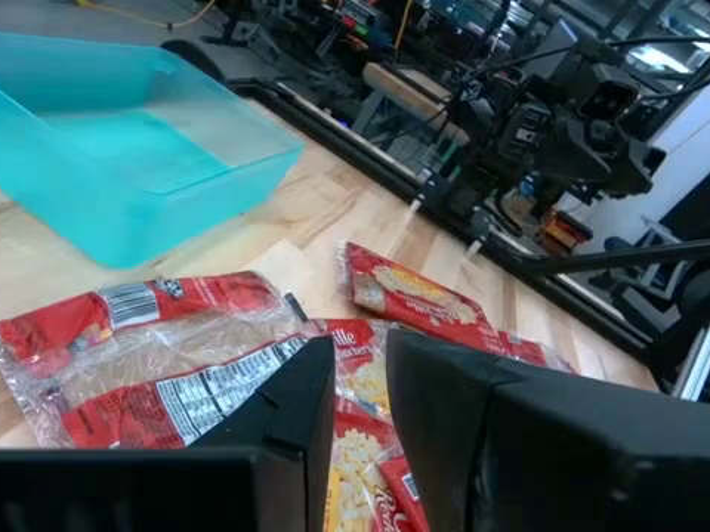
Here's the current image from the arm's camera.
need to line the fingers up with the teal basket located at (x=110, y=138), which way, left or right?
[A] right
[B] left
B
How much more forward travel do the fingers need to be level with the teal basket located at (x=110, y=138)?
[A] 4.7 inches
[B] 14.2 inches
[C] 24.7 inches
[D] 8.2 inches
B
